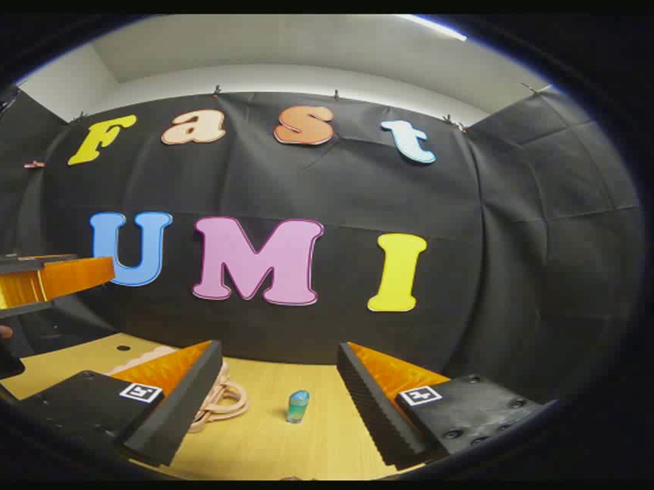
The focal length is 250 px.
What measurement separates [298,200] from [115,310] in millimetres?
750

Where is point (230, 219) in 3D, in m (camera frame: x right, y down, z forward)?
(-0.270, -0.086, 0.636)

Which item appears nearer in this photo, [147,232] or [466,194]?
[147,232]

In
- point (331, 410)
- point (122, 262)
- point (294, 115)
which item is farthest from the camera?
point (294, 115)

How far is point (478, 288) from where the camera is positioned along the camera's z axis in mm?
791

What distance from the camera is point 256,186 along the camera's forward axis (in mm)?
660

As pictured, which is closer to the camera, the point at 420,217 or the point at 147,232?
the point at 147,232

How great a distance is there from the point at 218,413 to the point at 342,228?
626mm

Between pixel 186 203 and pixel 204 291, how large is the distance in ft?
0.999

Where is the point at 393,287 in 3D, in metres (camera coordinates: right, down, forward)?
(0.209, 0.146, 0.718)

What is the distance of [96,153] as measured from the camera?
54.3 centimetres

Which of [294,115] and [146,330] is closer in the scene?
[146,330]

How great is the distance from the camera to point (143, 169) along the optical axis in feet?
1.950

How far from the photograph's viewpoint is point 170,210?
60.7 cm

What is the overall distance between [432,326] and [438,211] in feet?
1.457

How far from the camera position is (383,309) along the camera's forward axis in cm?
71.2

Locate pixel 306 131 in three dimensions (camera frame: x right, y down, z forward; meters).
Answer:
(-0.051, -0.431, 0.724)

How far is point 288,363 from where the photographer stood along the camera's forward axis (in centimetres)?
68.9

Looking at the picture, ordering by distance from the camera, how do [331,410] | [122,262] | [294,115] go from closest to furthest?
[331,410] < [122,262] < [294,115]

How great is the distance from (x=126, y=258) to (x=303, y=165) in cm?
65.1

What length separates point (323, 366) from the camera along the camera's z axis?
76.3cm

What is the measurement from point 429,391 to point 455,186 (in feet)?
3.001

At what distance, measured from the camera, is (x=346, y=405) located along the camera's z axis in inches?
20.09
